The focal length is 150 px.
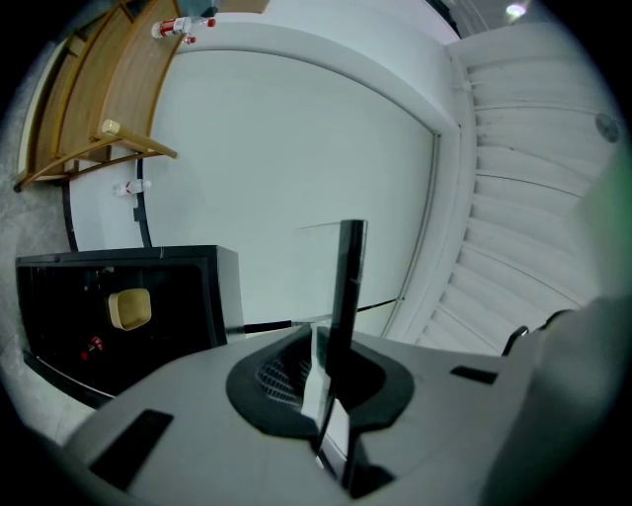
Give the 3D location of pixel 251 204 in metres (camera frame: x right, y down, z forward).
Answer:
(-0.334, -0.257, 0.716)

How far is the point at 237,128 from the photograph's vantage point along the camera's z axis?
55.3 centimetres

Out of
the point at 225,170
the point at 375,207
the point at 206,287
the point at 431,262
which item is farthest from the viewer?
the point at 431,262

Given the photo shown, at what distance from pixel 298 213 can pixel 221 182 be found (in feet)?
1.438

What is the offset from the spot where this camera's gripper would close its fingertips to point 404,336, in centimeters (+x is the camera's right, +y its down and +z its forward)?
(113.2, 101.5, 149.7)

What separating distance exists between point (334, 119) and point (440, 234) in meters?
1.328

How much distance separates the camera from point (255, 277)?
2.848 ft

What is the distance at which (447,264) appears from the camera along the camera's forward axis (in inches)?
48.90

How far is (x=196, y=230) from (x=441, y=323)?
7.916 feet

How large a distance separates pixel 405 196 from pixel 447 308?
52.95 inches

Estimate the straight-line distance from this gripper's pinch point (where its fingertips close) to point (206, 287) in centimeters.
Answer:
24.8

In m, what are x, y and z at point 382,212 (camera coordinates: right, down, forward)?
(0.503, -0.306, 1.045)

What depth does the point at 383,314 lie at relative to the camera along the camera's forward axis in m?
1.566

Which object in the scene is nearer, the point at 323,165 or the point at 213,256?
the point at 213,256

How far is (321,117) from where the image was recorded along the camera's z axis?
66.1 centimetres

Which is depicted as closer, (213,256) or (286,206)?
(213,256)

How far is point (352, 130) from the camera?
0.745 m

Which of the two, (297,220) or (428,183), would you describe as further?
(428,183)

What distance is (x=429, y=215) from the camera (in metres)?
1.231

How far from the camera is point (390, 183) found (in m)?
0.978

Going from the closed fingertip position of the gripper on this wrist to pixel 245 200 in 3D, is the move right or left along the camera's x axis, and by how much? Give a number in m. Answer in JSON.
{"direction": "left", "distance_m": 0.368}

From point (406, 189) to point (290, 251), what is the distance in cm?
104.1

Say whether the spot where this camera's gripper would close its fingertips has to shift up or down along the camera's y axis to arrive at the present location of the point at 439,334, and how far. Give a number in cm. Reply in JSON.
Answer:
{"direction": "down", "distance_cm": 92.1}

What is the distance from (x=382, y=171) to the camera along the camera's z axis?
0.920 meters

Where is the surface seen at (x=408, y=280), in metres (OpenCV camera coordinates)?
(1.005, 0.289, 1.455)

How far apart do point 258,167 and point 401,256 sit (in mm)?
1362

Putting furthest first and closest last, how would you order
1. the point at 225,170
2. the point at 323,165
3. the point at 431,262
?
the point at 431,262 > the point at 323,165 > the point at 225,170
